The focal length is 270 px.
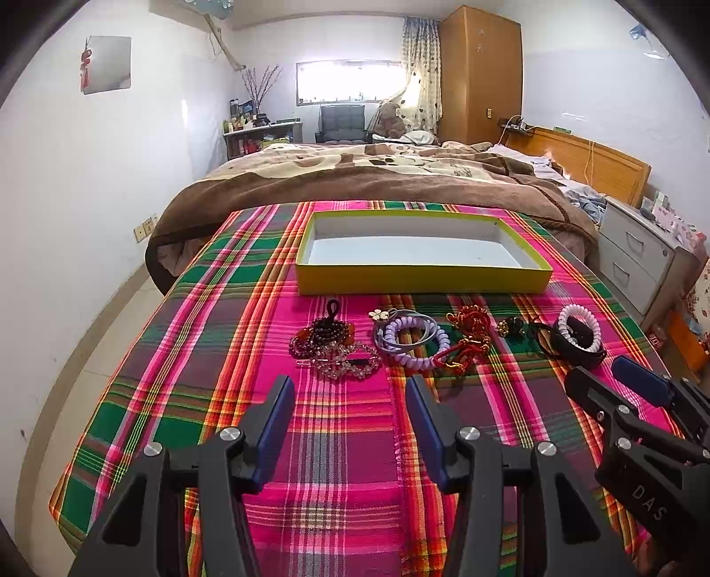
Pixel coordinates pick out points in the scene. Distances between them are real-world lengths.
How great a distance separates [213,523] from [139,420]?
0.172 meters

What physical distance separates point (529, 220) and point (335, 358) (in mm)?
507

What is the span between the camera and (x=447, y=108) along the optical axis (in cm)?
203.7

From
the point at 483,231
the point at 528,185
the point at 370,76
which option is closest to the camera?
the point at 483,231

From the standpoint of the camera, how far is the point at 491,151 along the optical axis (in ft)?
5.303

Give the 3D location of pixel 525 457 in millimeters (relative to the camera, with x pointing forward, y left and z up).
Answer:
(64, -55, -46)

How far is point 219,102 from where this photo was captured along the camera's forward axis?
71.83 inches

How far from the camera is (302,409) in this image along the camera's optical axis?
0.169 m

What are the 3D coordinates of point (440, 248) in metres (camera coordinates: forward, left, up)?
(0.338, -0.116, 0.081)

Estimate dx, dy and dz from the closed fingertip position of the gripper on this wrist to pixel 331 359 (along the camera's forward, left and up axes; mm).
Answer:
(64, 15, 0)

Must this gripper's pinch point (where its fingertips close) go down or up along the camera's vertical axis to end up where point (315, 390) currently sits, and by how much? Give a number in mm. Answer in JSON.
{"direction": "down", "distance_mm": 20}

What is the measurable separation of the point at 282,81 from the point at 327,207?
2.890 meters

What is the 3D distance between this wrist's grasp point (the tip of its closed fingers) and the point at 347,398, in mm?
52

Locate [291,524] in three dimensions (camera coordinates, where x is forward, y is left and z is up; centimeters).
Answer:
(11.0, 3.2, -11.4)

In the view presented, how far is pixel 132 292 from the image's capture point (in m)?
1.190

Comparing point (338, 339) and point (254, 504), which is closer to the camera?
point (254, 504)

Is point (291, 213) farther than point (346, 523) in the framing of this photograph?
Yes

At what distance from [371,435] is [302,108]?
124.77 inches

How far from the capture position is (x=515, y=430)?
0.148m

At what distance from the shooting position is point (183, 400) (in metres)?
0.166

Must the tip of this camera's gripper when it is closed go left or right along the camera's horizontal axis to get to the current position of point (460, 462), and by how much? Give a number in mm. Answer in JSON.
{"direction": "right", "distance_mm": 33}

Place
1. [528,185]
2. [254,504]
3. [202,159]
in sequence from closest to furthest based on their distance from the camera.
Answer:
1. [254,504]
2. [528,185]
3. [202,159]

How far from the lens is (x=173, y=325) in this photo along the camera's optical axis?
227mm

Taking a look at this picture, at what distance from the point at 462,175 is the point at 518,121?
140.2cm

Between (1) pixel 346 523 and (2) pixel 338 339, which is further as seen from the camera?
(2) pixel 338 339

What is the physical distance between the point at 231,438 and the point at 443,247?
337 mm

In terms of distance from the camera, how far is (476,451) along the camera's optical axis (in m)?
0.066
